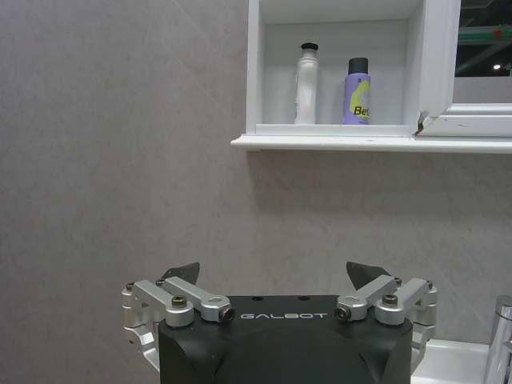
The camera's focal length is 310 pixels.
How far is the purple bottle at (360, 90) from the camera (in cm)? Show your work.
Real size ≈ 4.2 cm
Endpoints: (345, 90), (370, 91)
Size in the image = √((370 - 345)² + (91 - 90)²) = 25 px
Distance = focal length × real size / size in the image = 310 × 4.2 / 25 = 52.1 cm
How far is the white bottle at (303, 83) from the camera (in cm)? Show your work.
Real size ≈ 3.8 cm
Endpoints: (296, 83), (317, 84)
Size in the image = √((317 - 296)² + (84 - 83)²) = 21 px
Distance = focal length × real size / size in the image = 310 × 3.8 / 21 = 56.1 cm
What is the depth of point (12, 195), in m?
0.725
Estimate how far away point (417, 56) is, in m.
0.504
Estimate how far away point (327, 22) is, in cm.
59.1
